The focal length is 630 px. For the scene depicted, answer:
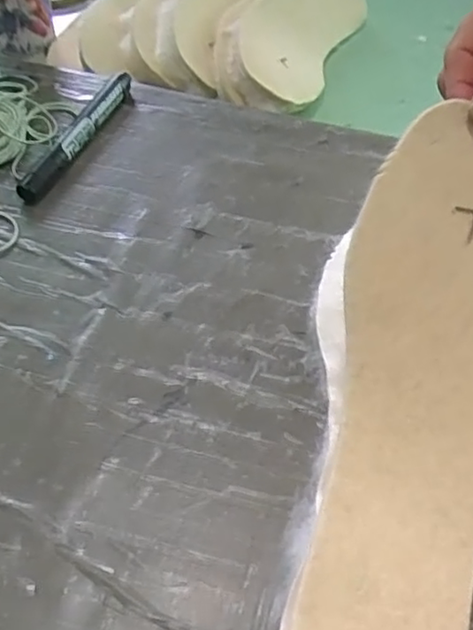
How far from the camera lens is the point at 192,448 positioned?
1.049 ft

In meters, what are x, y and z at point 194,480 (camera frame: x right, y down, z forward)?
(-0.021, 0.081, 0.310)

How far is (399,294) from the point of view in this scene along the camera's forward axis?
0.287 meters

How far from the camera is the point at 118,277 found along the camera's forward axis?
38.5cm

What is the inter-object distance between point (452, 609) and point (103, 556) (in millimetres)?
150

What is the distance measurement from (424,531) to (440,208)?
146 millimetres

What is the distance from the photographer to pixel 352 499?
0.261 m

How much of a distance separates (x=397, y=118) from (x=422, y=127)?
1.062 feet

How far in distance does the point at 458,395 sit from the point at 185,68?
1.241ft

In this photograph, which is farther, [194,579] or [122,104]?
[122,104]

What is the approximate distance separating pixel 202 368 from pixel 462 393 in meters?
0.136

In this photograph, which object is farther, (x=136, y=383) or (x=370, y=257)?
(x=136, y=383)

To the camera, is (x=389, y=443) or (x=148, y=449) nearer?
(x=389, y=443)

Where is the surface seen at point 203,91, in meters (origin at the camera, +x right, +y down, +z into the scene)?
(-0.028, -0.192, 0.538)

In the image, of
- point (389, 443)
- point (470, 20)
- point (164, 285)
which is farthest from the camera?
point (164, 285)

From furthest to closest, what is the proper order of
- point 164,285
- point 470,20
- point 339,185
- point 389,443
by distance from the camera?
point 339,185
point 164,285
point 470,20
point 389,443

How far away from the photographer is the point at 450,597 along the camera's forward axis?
9.88 inches

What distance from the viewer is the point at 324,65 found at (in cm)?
63.1

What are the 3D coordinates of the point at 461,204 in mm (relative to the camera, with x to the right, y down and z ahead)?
(109, -53, 301)

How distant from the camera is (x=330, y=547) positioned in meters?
0.252

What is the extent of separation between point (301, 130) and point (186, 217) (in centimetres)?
12.6

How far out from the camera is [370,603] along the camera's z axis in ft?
0.801

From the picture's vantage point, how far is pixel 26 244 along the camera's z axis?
1.315ft
